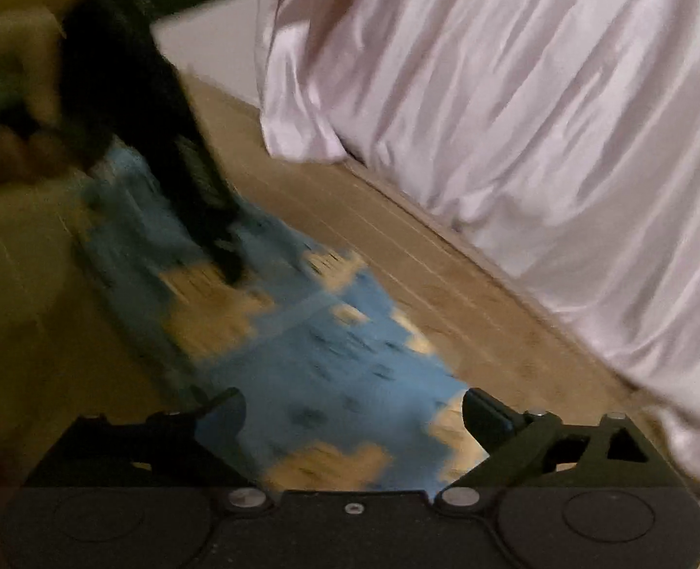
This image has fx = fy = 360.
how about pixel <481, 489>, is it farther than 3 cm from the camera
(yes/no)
yes

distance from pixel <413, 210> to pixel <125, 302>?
approx. 41.5 cm

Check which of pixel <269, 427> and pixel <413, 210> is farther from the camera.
pixel <413, 210>

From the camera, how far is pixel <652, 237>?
approx. 35.7 cm

